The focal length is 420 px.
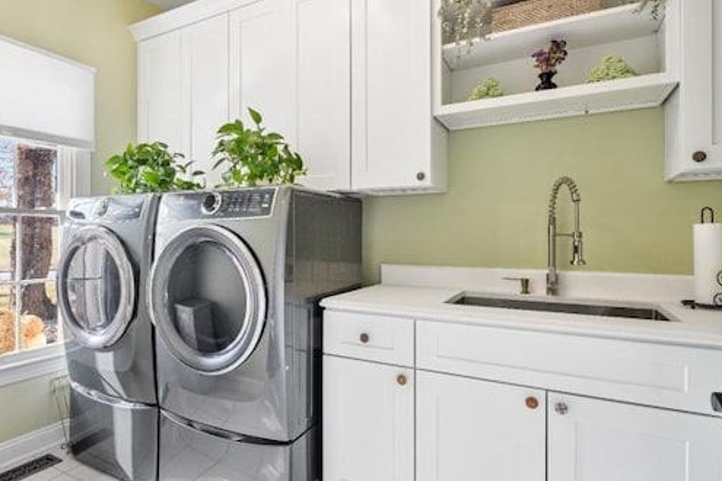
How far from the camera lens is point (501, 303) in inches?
77.3

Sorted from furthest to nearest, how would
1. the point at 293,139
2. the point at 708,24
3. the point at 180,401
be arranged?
the point at 293,139, the point at 180,401, the point at 708,24

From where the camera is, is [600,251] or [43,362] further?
[43,362]

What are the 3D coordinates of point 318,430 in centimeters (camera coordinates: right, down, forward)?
(-18, 81, 178)

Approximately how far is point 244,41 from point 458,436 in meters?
2.22

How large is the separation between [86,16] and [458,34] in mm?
2242

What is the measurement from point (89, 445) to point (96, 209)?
1203mm

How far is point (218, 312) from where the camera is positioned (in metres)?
1.72

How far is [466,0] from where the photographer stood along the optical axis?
1.83 metres

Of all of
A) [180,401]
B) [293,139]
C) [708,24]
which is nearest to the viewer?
[708,24]

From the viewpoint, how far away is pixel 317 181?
212cm

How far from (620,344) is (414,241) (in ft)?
3.67

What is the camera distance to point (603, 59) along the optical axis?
1.88 m

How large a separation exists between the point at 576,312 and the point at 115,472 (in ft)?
7.46

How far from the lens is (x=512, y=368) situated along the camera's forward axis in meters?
1.43

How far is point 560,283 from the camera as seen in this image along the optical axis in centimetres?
194

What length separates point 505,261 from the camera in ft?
6.78

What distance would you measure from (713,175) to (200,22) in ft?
8.74

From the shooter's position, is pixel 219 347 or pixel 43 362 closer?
pixel 219 347

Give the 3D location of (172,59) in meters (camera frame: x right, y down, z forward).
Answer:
(-1.20, -1.15, 2.58)

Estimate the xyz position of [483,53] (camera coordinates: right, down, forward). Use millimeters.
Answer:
(561, -867, 1967)

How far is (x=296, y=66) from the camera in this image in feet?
7.10
